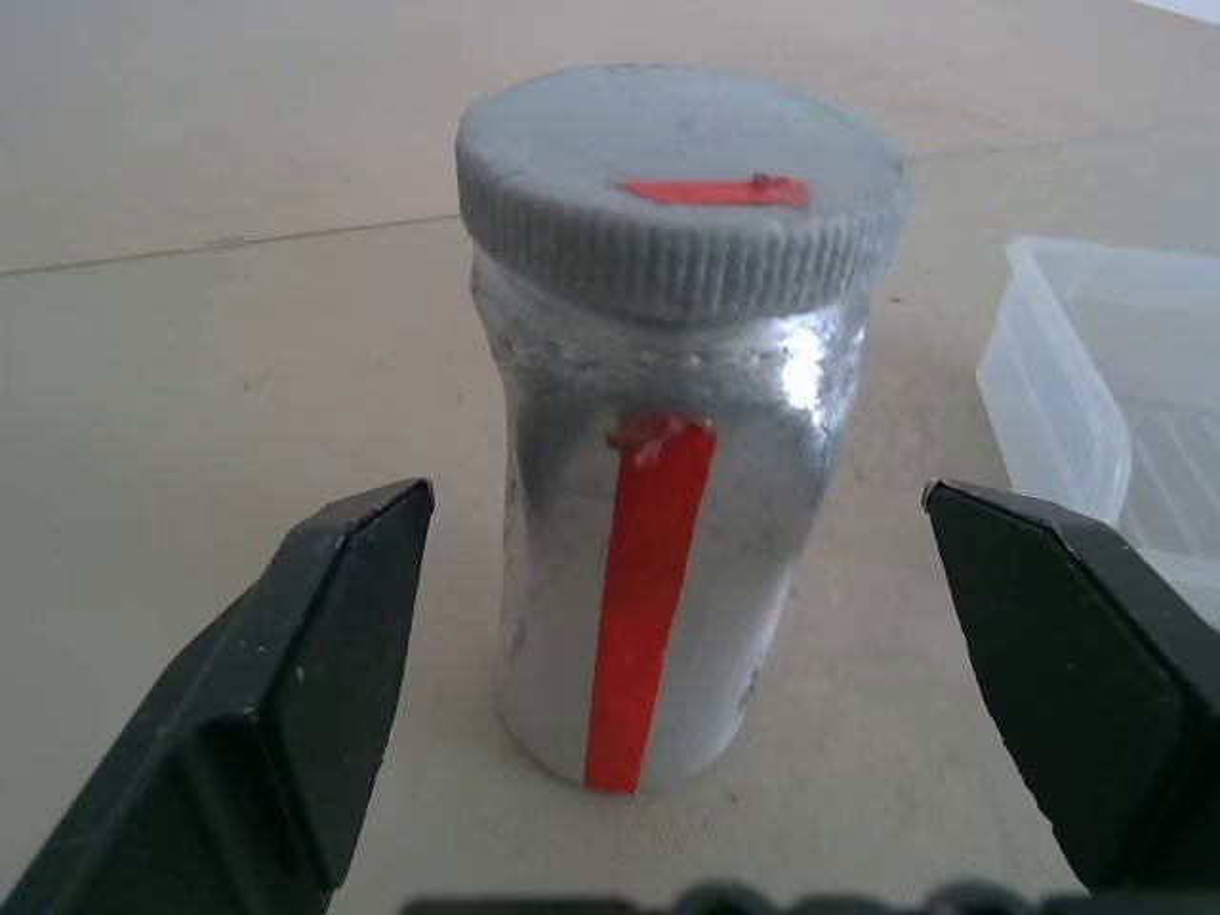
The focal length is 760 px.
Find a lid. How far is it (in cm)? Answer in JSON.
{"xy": [645, 191], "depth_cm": 6.8}
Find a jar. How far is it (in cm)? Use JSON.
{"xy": [683, 227], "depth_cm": 6.4}
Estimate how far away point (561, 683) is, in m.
0.113
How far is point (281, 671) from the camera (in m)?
0.061
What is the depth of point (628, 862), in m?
0.124
